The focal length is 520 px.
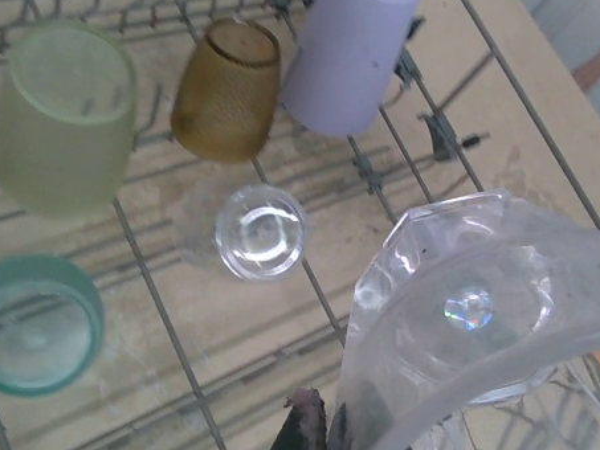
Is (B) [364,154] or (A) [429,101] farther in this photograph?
(B) [364,154]

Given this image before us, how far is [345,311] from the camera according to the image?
0.42 m

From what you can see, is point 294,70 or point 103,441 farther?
point 294,70

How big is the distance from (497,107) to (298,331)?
1.133ft

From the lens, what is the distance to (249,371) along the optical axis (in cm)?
38.5

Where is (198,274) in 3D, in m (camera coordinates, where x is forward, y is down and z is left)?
(0.401, 0.038, 0.078)

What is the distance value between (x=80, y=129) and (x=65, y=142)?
0.01 metres

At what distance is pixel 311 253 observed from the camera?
43.5cm

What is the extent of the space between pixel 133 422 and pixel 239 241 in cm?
15.6

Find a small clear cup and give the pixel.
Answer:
(258,232)

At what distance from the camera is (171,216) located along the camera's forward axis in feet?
1.36

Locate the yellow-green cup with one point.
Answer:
[64,119]

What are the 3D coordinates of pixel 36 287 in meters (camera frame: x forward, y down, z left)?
(0.241, 0.029, 0.120)

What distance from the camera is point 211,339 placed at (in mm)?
386

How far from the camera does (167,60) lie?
18.31 inches

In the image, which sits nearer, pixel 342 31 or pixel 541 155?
pixel 342 31

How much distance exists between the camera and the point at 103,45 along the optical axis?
0.27m

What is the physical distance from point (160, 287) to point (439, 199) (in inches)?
10.63

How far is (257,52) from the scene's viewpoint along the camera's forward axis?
1.103 feet
